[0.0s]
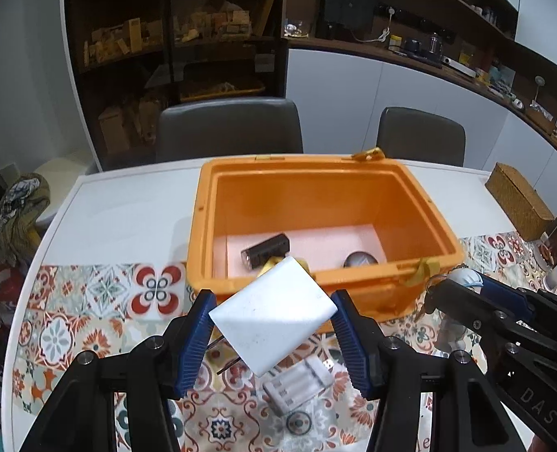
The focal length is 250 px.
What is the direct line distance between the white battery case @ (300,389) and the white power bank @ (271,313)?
It comes to 224 millimetres.

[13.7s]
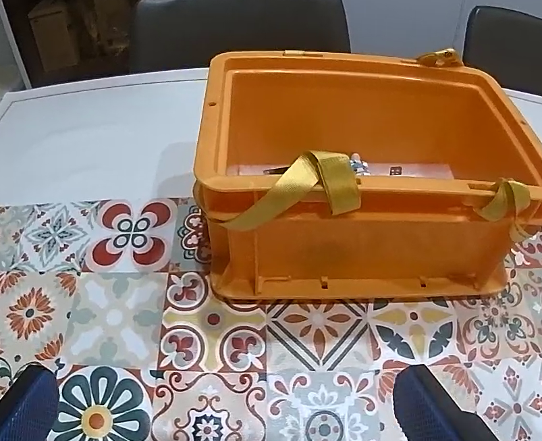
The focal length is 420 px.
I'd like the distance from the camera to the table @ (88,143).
Approximately 524 millimetres.

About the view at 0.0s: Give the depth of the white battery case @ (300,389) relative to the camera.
Somewhere near 254 millimetres.

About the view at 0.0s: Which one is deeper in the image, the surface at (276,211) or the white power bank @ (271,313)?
The surface at (276,211).

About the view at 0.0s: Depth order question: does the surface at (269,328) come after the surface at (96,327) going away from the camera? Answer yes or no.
No

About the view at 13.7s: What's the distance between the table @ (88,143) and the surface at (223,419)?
Somewhere around 407 millimetres.

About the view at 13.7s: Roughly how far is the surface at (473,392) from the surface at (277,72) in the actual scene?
Best guess: 346 millimetres.

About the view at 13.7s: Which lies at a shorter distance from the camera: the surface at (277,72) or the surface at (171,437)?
The surface at (171,437) is the nearer one.

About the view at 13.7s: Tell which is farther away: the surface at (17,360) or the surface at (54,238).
Looks like the surface at (54,238).

